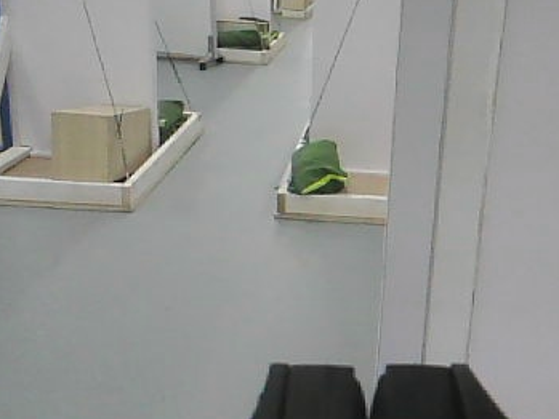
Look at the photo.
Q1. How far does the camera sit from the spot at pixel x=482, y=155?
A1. roughly 0.490 metres

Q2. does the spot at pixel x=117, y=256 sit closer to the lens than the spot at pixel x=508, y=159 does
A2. no

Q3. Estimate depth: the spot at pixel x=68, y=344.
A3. roughly 1.988 metres

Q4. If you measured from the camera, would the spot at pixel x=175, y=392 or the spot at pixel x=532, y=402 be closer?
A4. the spot at pixel x=532, y=402

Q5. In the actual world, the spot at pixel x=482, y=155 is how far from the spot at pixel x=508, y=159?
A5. roughly 0.018 metres

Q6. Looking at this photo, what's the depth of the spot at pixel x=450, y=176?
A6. roughly 0.495 metres

